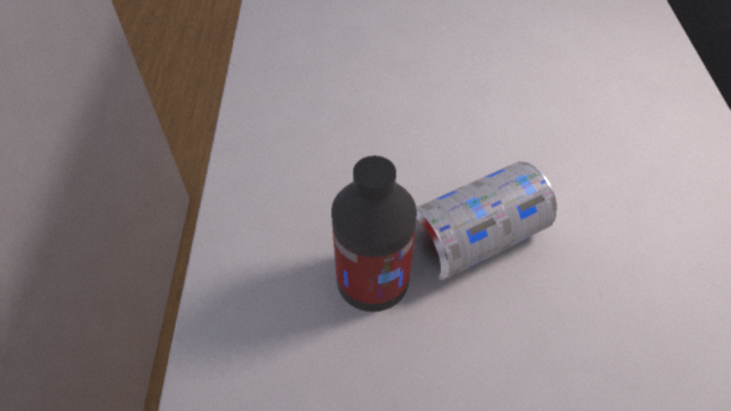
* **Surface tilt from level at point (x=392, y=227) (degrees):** 57
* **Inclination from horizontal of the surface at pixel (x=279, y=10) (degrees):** 0
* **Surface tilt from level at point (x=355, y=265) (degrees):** 90
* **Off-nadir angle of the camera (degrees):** 38
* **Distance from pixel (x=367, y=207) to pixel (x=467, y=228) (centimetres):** 10.8
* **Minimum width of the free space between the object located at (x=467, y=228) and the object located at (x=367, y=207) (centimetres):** 1.1
